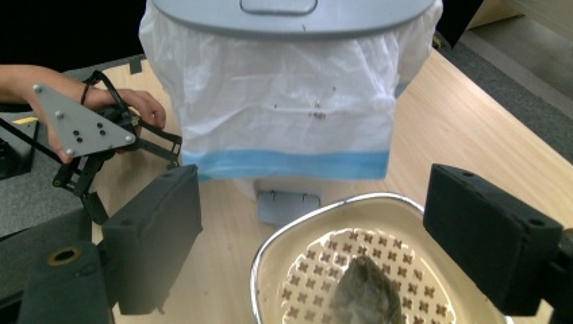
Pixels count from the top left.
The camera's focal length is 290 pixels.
how far away is the point at (216, 34) from the camera in this shot
I need it in inches. Format: JSON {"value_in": 6.1}
The point at (408, 53) — depth in inches? Format: JSON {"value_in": 6.9}
Now determine: the point at (62, 168) or the point at (497, 89), which is farther from the camera? Format: JSON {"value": "point at (497, 89)"}
is the camera less than 100 inches away from the point at (543, 126)
Format: JSON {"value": true}
Which is nearest the camera out of the point at (16, 222) and the point at (318, 164)? Format: JSON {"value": "point at (318, 164)"}
